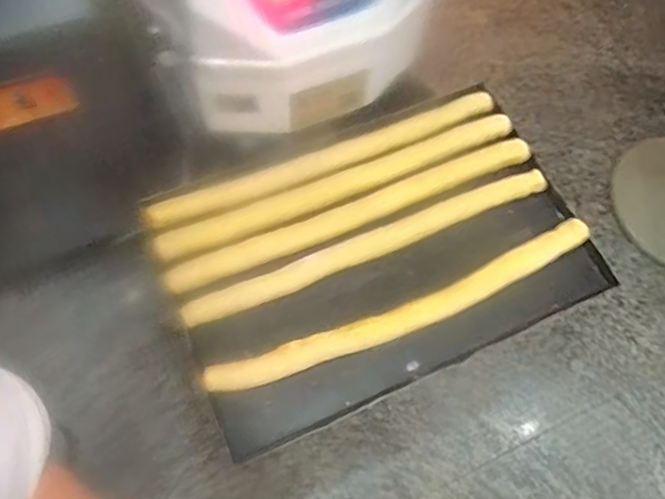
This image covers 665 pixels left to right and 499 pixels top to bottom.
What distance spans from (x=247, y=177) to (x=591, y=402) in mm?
965

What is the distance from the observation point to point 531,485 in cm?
124.3

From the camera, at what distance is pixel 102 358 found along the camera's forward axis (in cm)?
126.7

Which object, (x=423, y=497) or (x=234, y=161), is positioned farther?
(x=423, y=497)

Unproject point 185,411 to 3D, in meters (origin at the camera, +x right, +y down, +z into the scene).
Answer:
(-0.320, 0.352, 1.253)

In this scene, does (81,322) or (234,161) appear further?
(81,322)

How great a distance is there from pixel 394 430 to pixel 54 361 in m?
0.75

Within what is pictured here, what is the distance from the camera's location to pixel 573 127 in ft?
5.28

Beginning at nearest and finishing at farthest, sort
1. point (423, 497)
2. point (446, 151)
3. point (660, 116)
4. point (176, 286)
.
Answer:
point (176, 286), point (446, 151), point (423, 497), point (660, 116)

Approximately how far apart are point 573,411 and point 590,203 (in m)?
0.54

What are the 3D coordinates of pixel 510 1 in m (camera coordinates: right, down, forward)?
(0.536, -0.747, 1.723)

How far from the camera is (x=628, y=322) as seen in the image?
1.39m

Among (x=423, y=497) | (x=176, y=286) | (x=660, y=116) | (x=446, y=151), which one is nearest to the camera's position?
(x=176, y=286)

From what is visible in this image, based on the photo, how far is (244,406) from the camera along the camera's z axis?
2.447 feet

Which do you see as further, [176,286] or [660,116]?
[660,116]

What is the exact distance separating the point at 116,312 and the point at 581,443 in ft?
3.51

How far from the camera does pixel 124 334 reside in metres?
1.27

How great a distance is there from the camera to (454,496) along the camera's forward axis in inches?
48.12

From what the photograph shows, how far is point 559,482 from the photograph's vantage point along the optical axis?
49.05 inches

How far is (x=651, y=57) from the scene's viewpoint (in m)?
1.66

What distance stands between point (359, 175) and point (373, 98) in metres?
0.11

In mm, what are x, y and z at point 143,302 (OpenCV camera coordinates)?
(-420, 118, 1277)

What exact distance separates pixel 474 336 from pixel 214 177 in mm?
441
